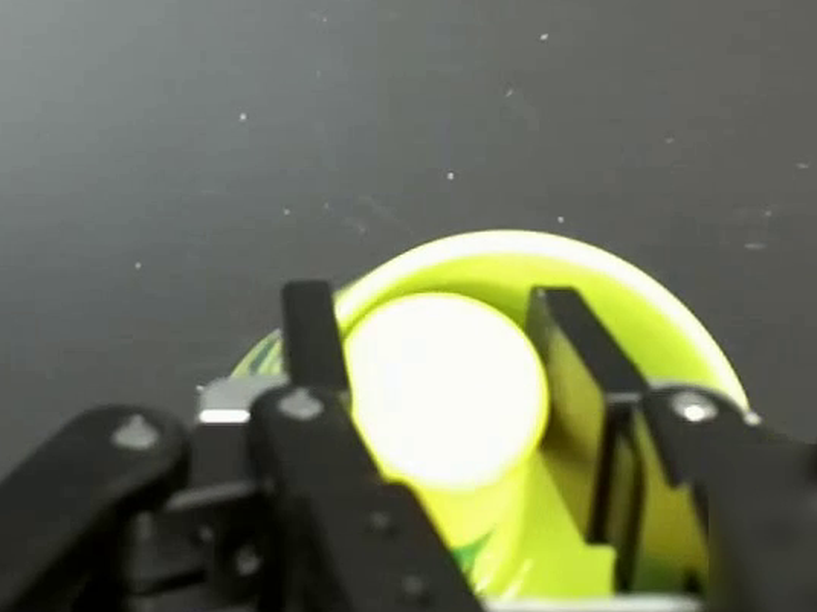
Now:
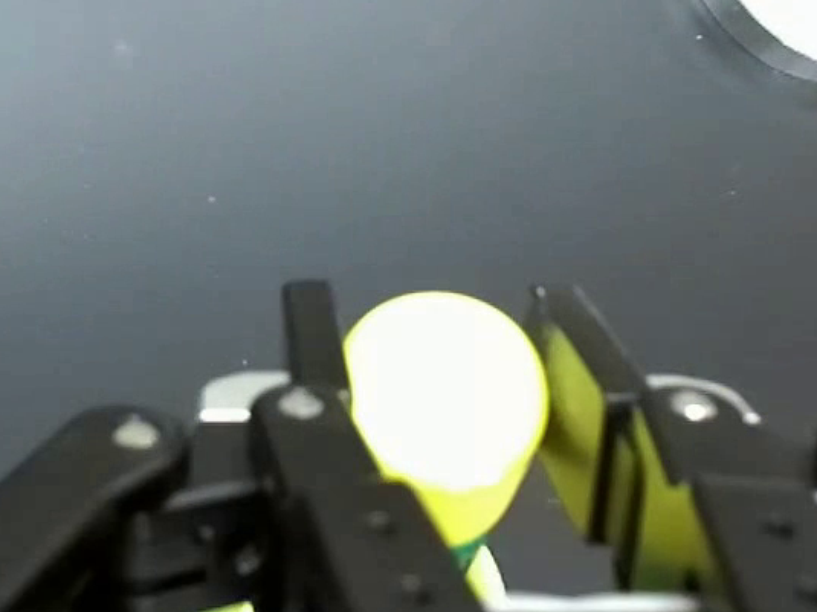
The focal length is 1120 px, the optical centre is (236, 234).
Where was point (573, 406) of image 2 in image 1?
on the gripper
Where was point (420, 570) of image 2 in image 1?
on the gripper
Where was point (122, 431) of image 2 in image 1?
on the gripper
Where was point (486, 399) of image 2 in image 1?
moved
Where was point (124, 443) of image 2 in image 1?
on the gripper
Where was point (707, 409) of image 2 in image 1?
on the gripper
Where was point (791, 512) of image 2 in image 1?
on the gripper
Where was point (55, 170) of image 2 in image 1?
out of view
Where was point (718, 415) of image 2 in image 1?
on the gripper
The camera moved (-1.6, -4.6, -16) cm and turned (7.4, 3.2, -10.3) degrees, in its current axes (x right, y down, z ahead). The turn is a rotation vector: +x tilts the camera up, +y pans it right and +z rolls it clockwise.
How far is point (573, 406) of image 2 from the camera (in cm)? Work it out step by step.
Match in image 1: it moves with the camera, so can't triangulate
Depth by eye ≈ 14.7 cm
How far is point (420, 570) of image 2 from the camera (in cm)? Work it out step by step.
Match in image 1: it moves with the camera, so can't triangulate
Depth by eye ≈ 9.2 cm
